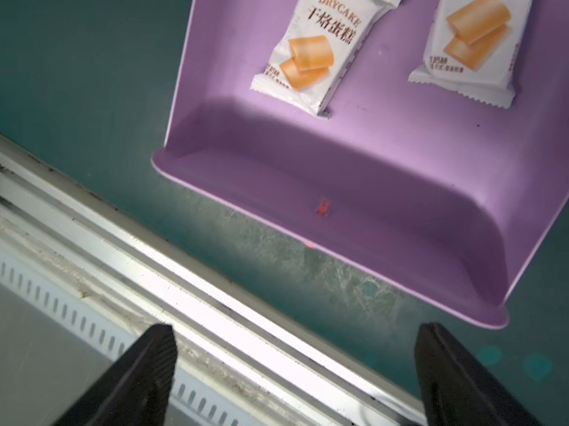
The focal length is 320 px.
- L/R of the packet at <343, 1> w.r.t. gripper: Right.
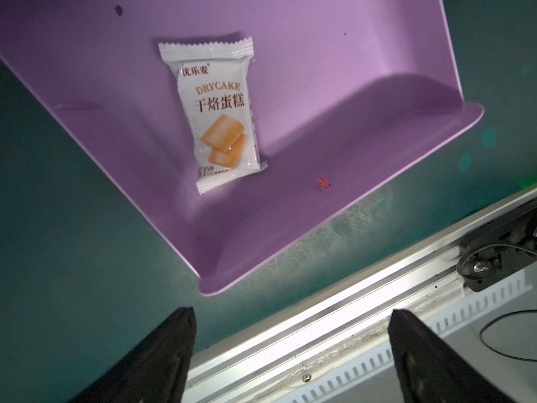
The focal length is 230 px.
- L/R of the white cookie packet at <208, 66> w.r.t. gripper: Left.
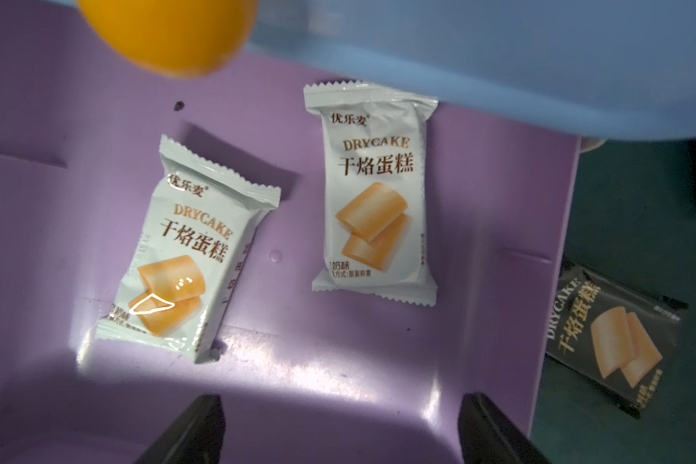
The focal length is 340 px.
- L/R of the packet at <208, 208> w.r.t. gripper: Left.
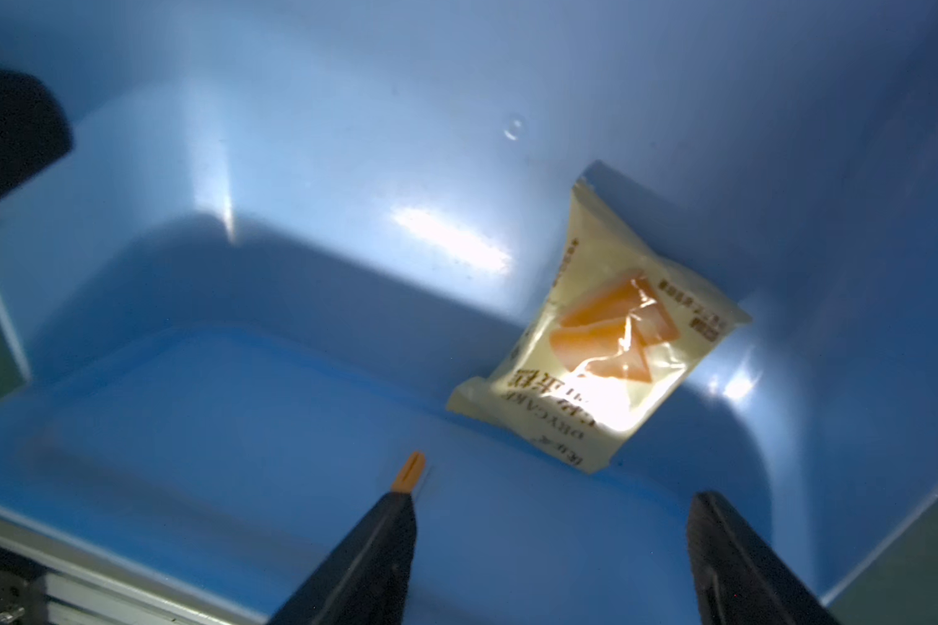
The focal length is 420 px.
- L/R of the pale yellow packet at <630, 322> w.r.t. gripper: Right.
